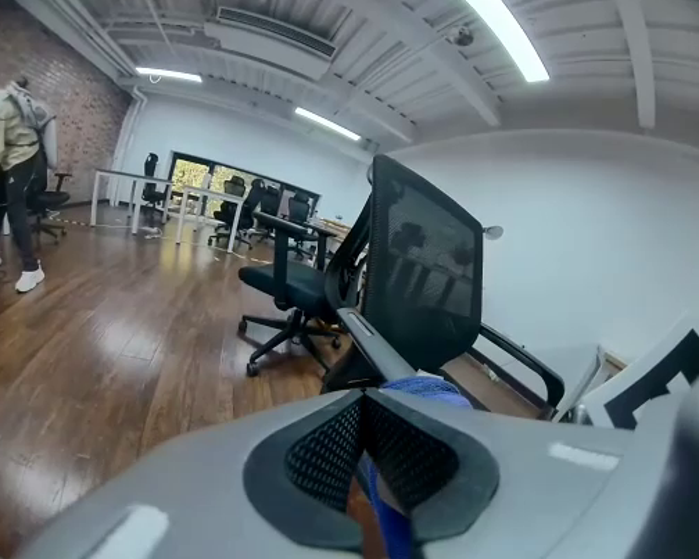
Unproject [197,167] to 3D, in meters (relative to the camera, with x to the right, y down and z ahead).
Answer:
(-3.308, -2.465, 3.742)

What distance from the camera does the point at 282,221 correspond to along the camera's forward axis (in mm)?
801

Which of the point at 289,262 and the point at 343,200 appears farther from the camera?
the point at 343,200

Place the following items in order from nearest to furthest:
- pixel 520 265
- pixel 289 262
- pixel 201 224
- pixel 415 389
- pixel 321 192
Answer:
pixel 415 389
pixel 289 262
pixel 520 265
pixel 201 224
pixel 321 192

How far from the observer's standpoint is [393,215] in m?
0.414

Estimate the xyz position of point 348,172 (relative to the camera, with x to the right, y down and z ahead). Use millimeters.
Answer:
(-30, -2653, 4918)

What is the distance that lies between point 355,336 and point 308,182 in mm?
5099

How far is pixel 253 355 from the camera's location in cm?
92.1

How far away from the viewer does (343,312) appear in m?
0.353

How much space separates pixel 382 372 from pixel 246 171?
16.970 ft

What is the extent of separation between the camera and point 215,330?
1.119m

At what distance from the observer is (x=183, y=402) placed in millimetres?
623

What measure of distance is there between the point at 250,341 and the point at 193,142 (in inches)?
188.74

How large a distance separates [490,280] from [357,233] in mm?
1880

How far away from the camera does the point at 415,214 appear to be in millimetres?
459

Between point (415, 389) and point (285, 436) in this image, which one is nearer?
point (285, 436)

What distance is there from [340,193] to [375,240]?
16.821 feet

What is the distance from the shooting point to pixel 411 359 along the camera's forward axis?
1.699 feet

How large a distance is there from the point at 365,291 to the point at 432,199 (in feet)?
1.070

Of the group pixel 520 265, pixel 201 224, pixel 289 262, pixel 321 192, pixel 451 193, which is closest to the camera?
pixel 289 262

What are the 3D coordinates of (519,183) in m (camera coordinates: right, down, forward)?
(1.827, -1.064, 1.786)

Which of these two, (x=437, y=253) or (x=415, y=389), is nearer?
(x=415, y=389)

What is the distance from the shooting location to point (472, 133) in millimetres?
2271
